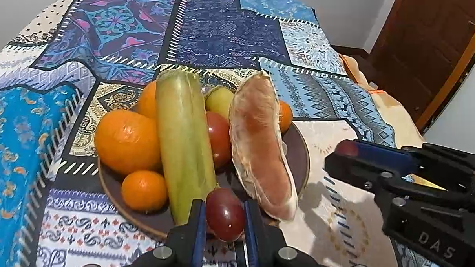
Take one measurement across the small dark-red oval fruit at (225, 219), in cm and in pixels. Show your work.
True size ≈ 2.7 cm
Edges: (225, 187), (225, 242)
Size in pixels = 242 - 187 = 55 px
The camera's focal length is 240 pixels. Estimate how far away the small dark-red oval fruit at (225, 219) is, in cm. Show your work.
Depth = focal length × true size / size in pixels = 240 × 2.7 / 55 = 11.8 cm
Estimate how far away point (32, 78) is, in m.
0.224
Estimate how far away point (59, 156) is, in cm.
19.0
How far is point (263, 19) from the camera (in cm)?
44.1
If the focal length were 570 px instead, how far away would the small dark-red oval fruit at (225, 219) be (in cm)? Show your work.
Depth = focal length × true size / size in pixels = 570 × 2.7 / 55 = 28.0 cm
